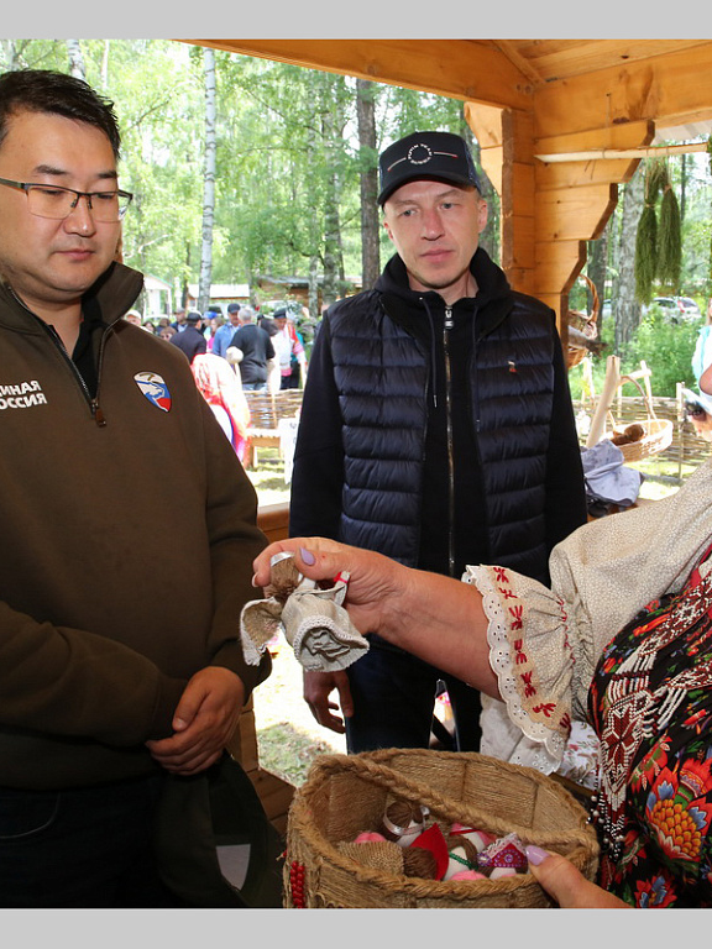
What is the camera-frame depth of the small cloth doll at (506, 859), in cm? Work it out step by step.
Edge pixels: (477, 861), (528, 861)
Actual span parallel to the image plane ≈ 8.1 cm
Apparent span = 528 - 477 = 51 px
Focal length ≈ 830 px
Depth = focal length × actual span / apparent span = 830 × 8.1 / 51 = 131.8 cm
